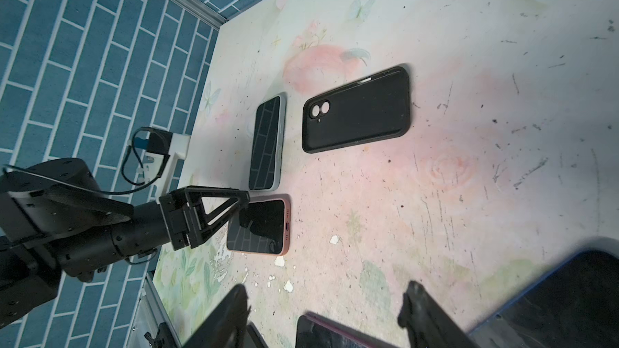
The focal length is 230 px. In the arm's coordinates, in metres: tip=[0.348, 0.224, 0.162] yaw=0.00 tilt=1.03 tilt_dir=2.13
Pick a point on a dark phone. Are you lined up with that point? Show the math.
Dark phone: at (329, 339)
Going straight down, the gripper lands at: (433, 271)
Gap right in the image ≈ -0.113 m
Gap up in the image ≈ -0.066 m
Image right, in the arm's axes = (cos(yaw), sin(yaw)) = (cos(0.00), sin(0.00)) = (1.000, 0.000)
Image up, in the arm's axes = (-sin(yaw), cos(yaw)) = (0.000, 1.000)
Move = gap right × image right + gap up × image up = -0.113 × (1.000, 0.000) + (-0.066) × (0.000, 1.000) = (-0.113, -0.066) m
Target = tip + move = (0.348, 0.224) + (-0.113, -0.066) = (0.235, 0.158) m
Length of the move = √((-0.113)² + (-0.066)²) = 0.131 m
Lined up (within 0.02 m)? 0.131 ≥ 0.02, so no
